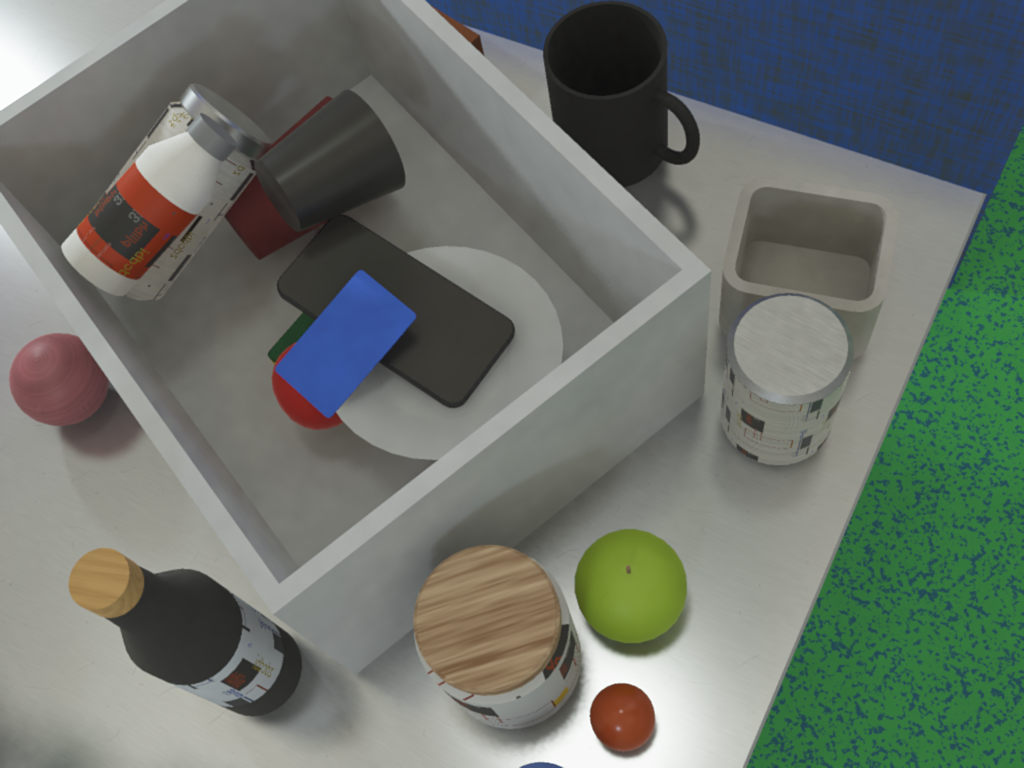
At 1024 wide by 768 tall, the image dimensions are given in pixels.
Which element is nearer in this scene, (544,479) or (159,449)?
(159,449)

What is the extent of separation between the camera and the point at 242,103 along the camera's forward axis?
87.6cm

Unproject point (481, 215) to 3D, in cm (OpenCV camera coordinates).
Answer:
(-2.3, -12.8, 87.5)

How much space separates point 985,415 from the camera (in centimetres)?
144.5

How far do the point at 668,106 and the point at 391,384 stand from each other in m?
0.27

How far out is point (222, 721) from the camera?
74.5 centimetres

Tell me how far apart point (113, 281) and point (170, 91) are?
0.17 meters

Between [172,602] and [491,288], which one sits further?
[491,288]

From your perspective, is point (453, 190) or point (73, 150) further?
point (453, 190)

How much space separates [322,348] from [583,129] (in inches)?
9.61

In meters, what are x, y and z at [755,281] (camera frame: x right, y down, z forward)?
(0.174, -0.073, 0.823)

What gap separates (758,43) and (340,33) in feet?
1.90

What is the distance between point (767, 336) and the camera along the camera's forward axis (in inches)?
27.05

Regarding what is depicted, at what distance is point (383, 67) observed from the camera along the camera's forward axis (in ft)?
2.94

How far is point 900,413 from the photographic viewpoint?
146.0 centimetres

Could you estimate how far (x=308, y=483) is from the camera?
802 millimetres

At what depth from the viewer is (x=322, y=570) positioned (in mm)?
599
